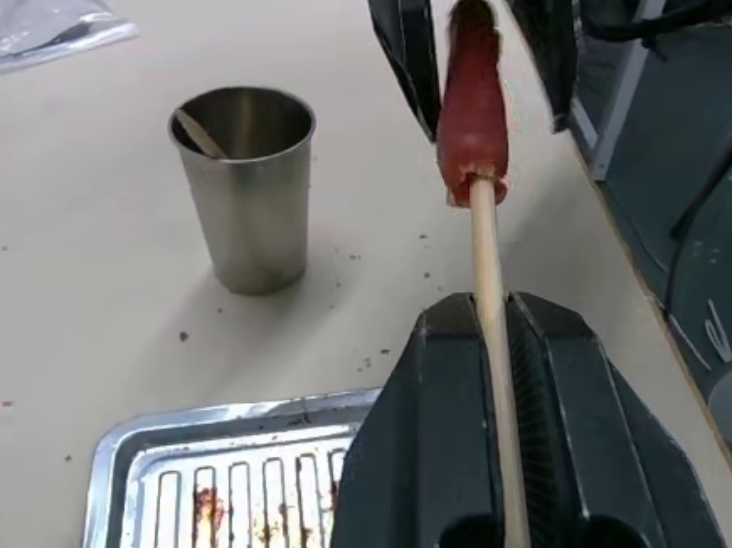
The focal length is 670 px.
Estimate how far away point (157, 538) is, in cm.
21.9
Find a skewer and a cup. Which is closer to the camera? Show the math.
Skewer: at (488, 296), depth ≈ 9.6 cm
Cup: at (244, 190), depth ≈ 26.9 cm
Depths: 9.6 < 26.9
Closer: skewer
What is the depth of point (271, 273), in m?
0.306
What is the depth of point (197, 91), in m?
0.458
